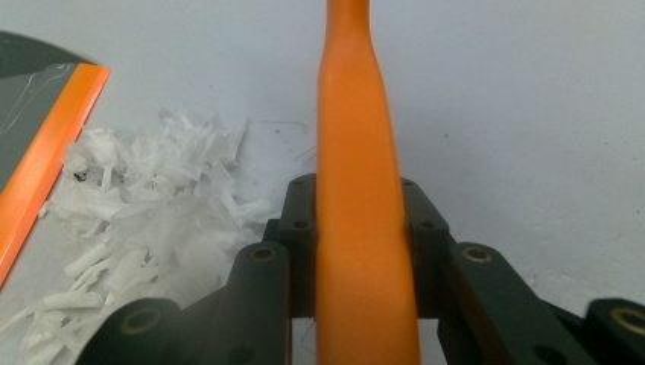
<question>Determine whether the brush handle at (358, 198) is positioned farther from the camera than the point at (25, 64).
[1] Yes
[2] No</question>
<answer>[2] No</answer>
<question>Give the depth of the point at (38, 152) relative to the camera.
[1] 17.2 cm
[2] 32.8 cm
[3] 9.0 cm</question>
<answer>[1] 17.2 cm</answer>
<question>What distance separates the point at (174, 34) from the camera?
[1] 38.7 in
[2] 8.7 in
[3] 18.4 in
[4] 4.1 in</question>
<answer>[2] 8.7 in</answer>
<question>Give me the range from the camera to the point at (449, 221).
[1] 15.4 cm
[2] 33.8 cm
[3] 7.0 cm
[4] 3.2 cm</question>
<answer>[1] 15.4 cm</answer>
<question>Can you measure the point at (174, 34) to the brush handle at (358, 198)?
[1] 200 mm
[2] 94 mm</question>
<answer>[1] 200 mm</answer>
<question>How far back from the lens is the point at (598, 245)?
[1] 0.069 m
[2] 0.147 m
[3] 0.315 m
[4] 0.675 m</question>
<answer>[2] 0.147 m</answer>
